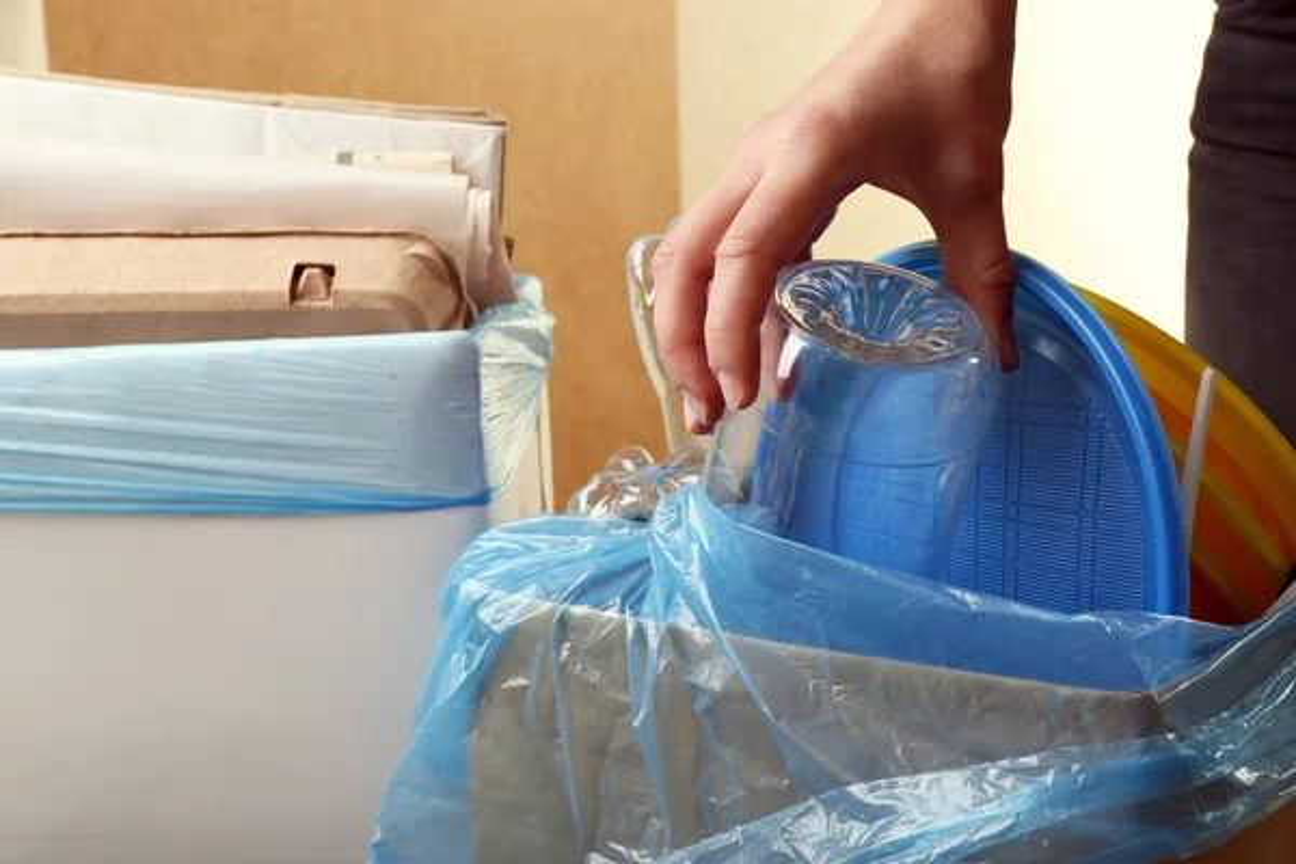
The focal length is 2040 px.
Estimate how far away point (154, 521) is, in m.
0.935
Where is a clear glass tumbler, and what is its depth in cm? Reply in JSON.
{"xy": [862, 417], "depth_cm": 70.5}
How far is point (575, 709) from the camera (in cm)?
70.0
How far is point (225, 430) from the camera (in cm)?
92.2
